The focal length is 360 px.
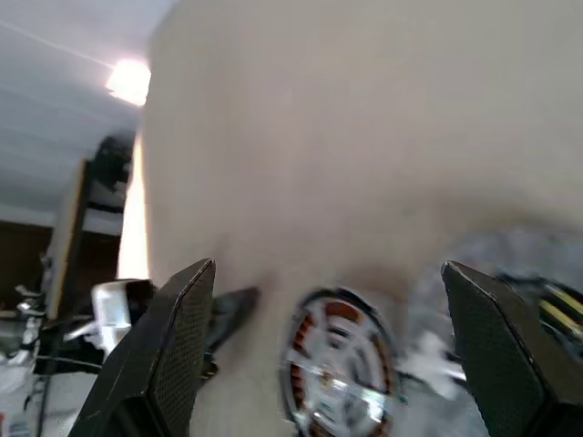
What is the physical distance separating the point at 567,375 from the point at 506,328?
0.012 metres

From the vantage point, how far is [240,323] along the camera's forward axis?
0.952 feet

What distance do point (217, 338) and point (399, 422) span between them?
0.162 m

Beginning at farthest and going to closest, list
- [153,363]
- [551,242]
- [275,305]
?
1. [275,305]
2. [551,242]
3. [153,363]

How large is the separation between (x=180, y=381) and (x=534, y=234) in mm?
133

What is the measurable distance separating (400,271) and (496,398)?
0.116 meters

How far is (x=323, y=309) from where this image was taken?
19.4 centimetres

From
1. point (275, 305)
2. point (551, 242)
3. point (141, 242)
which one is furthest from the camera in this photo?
point (141, 242)

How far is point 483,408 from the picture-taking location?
0.080 metres

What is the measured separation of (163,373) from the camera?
0.065 meters

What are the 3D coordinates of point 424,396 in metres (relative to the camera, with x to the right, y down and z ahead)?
(0.054, 0.071, 0.141)

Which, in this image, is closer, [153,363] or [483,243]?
[153,363]

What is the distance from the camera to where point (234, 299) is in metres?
0.277

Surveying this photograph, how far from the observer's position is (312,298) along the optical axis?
7.92 inches

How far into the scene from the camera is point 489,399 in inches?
3.04

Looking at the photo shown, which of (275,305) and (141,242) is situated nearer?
(275,305)

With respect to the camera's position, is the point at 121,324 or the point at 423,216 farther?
the point at 121,324

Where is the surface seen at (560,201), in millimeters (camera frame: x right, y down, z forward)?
(106, -6, 138)

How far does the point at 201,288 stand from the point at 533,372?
0.072m

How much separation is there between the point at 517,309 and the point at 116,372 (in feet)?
0.266

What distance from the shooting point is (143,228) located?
58.9 centimetres

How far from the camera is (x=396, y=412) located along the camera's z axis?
0.150 m

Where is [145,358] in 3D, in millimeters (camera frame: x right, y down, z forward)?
(-26, 26, 65)
